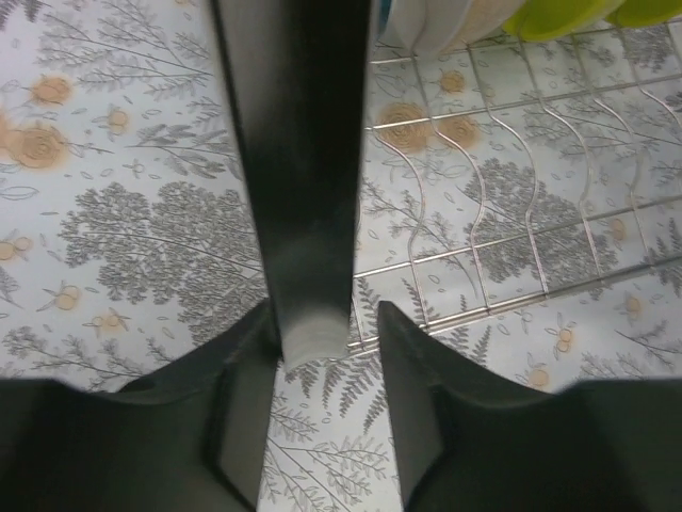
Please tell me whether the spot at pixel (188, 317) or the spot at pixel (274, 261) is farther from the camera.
The spot at pixel (188, 317)
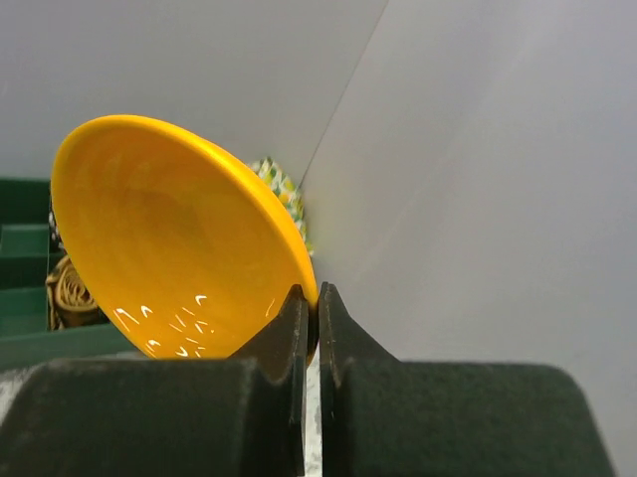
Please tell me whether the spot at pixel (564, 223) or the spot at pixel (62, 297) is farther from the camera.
The spot at pixel (62, 297)
